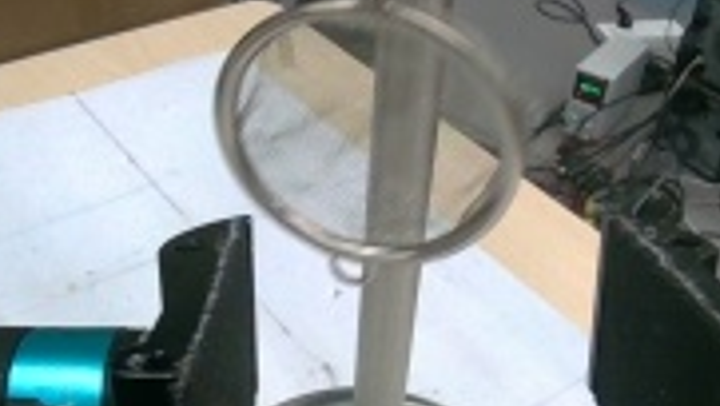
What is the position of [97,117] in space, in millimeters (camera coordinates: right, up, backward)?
(-182, 59, -598)

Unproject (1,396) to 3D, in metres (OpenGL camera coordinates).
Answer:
(-0.031, -0.017, -0.072)

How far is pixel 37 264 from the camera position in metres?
0.477

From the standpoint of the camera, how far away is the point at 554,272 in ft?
1.633

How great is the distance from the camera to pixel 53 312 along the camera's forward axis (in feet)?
1.469

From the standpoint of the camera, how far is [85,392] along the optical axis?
0.238 feet

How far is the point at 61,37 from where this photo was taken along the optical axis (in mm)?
2020

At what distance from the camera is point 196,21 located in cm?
76.2

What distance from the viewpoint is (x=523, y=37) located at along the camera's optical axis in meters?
2.224

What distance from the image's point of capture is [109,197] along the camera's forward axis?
52.8 cm

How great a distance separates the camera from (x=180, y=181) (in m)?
0.545
